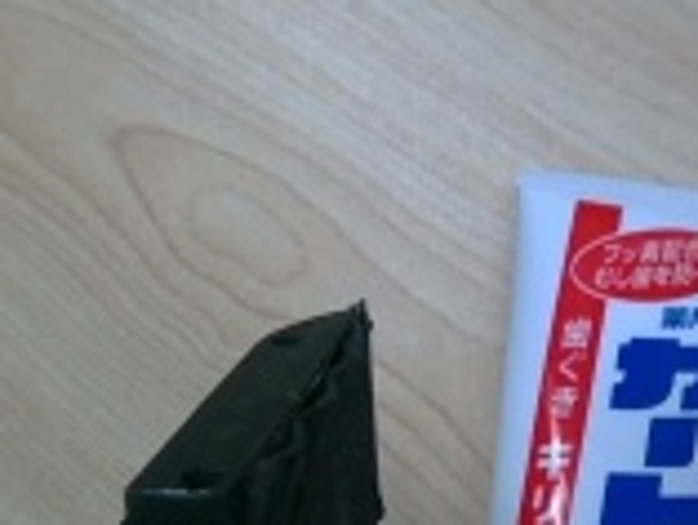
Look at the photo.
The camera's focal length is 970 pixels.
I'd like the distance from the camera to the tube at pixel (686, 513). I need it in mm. 127 mm
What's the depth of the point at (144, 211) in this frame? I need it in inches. 7 in
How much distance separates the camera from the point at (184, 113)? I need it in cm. 19 cm
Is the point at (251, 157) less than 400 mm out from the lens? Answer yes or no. Yes
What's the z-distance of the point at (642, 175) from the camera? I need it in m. 0.16 m
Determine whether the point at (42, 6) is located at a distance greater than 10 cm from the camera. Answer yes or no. Yes
